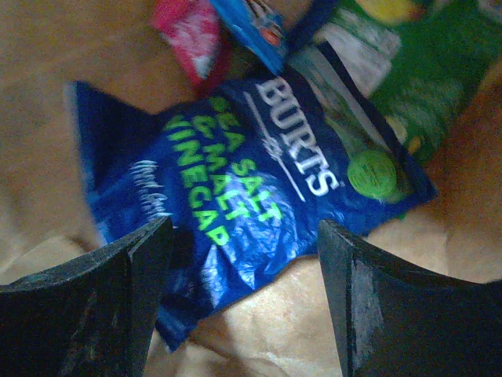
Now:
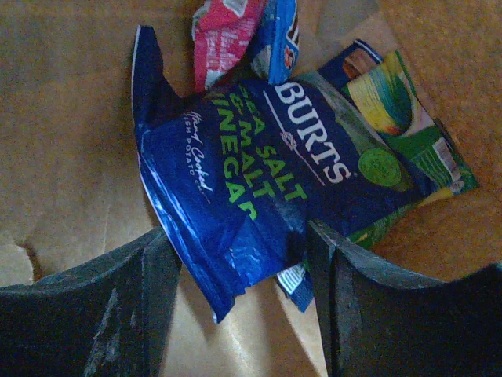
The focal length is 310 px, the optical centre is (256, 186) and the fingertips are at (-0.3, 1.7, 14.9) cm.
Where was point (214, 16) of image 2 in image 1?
[159, 15]
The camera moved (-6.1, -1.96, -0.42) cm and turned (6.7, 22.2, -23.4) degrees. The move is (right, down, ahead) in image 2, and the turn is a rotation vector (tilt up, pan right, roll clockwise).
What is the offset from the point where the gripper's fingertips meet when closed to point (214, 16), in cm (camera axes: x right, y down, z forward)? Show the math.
Same point in image 1: (159, 15)
Lens distortion: small
With the camera's turn undone = (159, 15) rotated by (-6.7, -22.2, 23.4) degrees = (103, -16)
Disparity in x = 103 − 214 = -111 px
Pixels from centre = 103 − 256 = -153 px
Depth = (focal length × move right − pixels from centre × move ahead) ÷ disparity = (310 × (-6.1) − (-153) × (-0.42)) ÷ (-111) = (-1891 − 64.26) ÷ (-111) = -1955.26 ÷ (-111) = 17.6 cm
Right of the camera = (x − centre x) × depth ÷ focal length = (214 − 256) × 17.6 ÷ 310 = -2.4 cm
Down from the camera = (y − centre y) × depth ÷ focal length = (16 − 186) × 17.6 ÷ 310 = -9.7 cm
Offset = (right, down, depth) − fingertips = (-2.4, -9.7, 17.6) − (-0.3, 1.7, 14.9) = (-2.1, -11.4, 2.7) cm
Would closing now pinch that exact spot? no
